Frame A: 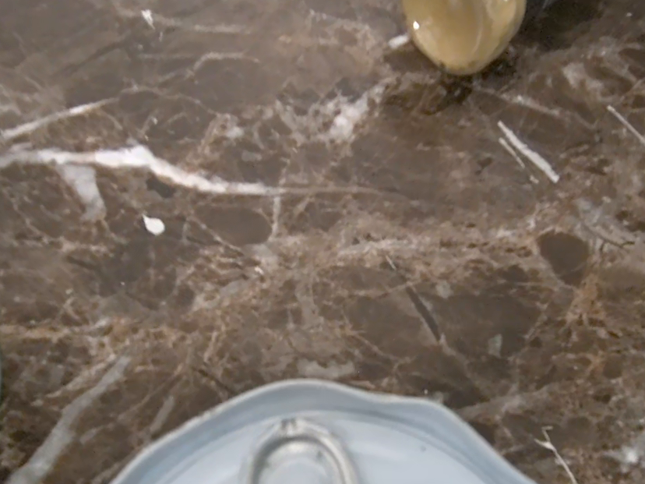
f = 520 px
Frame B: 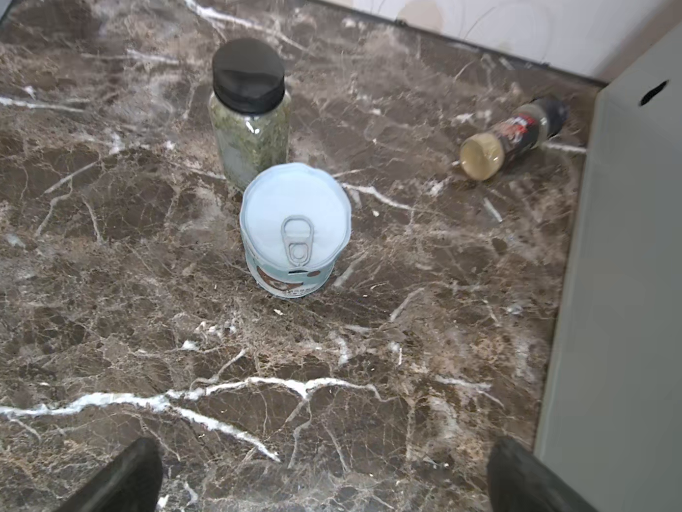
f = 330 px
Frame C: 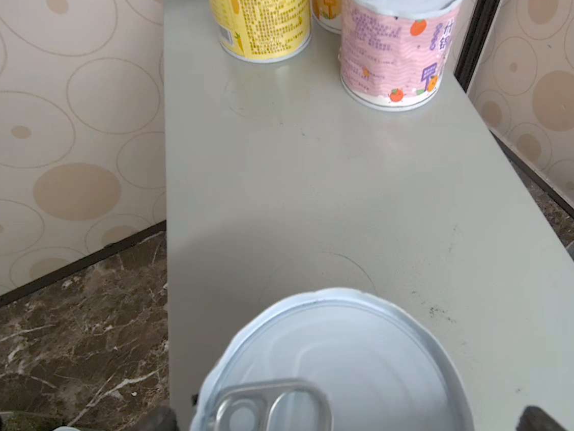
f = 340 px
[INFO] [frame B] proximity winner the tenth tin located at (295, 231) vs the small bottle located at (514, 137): The tenth tin
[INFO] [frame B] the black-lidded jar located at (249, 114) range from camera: 199 mm
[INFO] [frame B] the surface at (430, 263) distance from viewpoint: 299 mm
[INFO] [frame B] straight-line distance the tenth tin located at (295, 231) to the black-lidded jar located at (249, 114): 72 mm
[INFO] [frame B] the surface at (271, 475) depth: 220 mm
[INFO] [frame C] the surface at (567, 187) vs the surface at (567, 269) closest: The surface at (567, 269)
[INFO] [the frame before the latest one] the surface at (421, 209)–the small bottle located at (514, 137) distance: 102 mm
